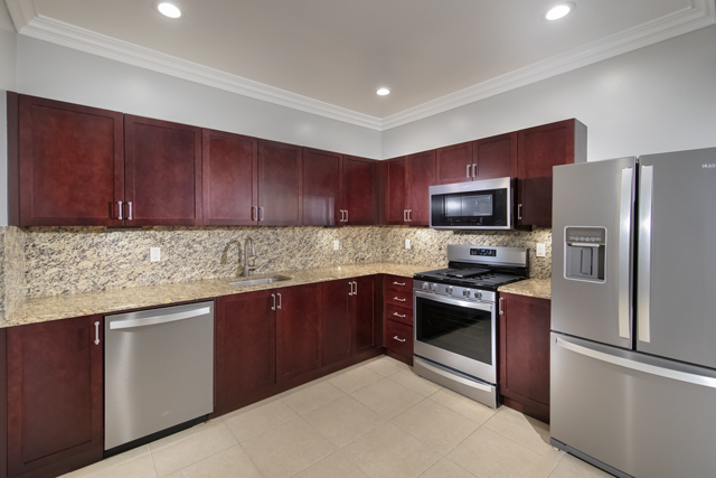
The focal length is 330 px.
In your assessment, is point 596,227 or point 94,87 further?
point 94,87

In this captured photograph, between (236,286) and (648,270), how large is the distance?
2717mm

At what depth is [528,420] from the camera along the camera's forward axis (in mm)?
2451

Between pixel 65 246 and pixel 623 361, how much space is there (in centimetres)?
365

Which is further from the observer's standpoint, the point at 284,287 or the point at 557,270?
the point at 284,287

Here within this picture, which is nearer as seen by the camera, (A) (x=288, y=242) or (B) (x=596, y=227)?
(B) (x=596, y=227)

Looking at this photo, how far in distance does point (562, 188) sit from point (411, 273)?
1629mm

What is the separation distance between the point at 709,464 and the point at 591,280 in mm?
961

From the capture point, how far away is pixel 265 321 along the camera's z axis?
107 inches

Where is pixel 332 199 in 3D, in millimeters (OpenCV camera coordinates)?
(-277, -432, 3625)

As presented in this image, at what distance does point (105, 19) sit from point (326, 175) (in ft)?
6.76

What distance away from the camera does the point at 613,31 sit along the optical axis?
2387 millimetres

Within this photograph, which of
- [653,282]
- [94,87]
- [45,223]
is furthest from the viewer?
[94,87]

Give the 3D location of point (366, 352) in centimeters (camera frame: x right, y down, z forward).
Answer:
(9, 121, 353)

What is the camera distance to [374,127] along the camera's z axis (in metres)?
4.38

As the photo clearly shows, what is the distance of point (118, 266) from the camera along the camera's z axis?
255 centimetres

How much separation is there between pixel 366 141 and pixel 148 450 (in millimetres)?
3739

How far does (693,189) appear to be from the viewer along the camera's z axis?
1604mm

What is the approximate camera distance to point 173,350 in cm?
223

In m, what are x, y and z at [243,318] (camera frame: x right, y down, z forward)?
(-0.90, 0.63, 2.59)

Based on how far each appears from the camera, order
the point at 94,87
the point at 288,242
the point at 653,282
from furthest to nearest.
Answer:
the point at 288,242
the point at 94,87
the point at 653,282

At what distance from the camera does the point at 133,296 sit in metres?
2.32

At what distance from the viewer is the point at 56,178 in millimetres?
2115
